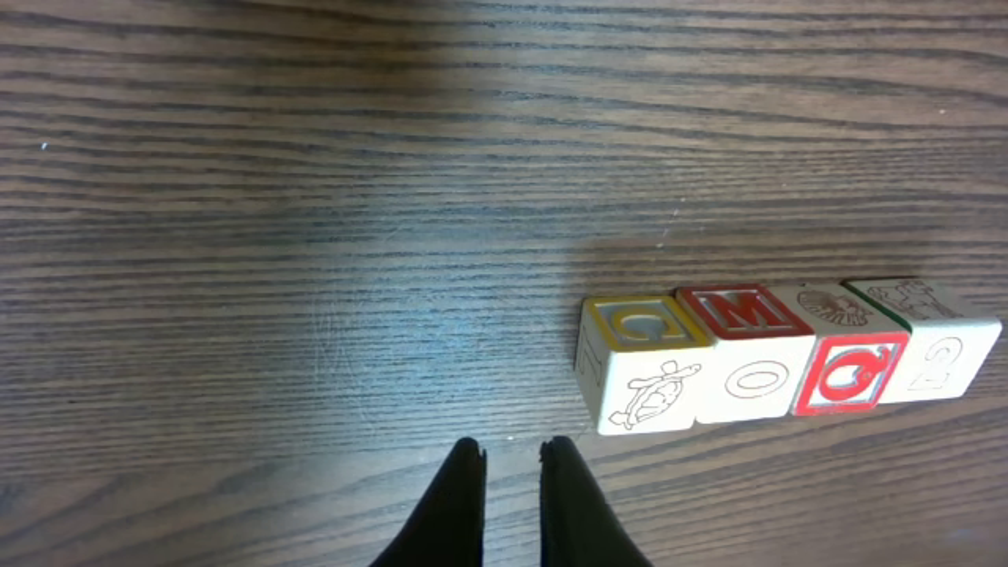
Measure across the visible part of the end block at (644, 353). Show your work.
Actual span ≈ 4.0 cm
Edge pixels: (644, 296), (644, 430)
Span in the image = 430 − 296 = 134 px
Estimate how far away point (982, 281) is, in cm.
18.1
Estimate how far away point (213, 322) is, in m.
0.147
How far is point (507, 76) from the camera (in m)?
0.126
